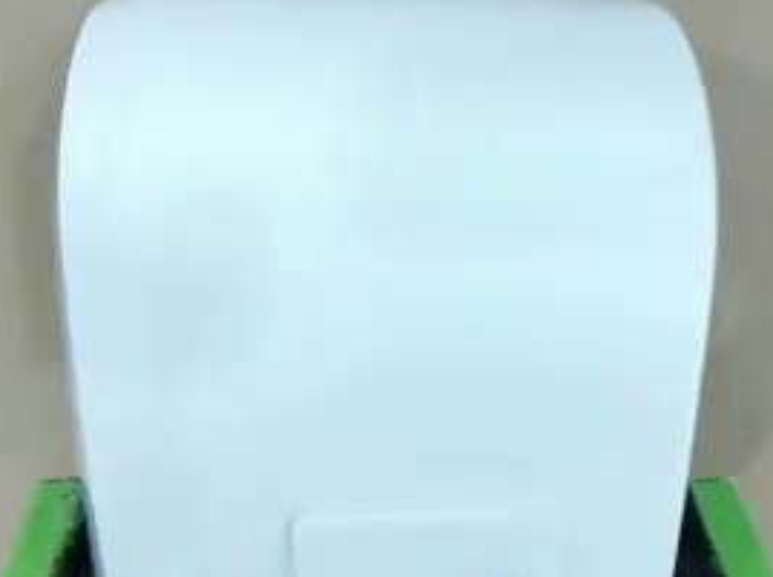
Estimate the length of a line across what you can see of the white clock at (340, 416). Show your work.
Physical span ≈ 5.2 cm
Opposite edges: (76, 427), (697, 403)
Apparent span = √((697 − 76)² + (427 − 403)²) = 621 px
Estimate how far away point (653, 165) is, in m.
0.081
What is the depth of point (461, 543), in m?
0.087
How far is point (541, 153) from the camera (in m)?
0.079
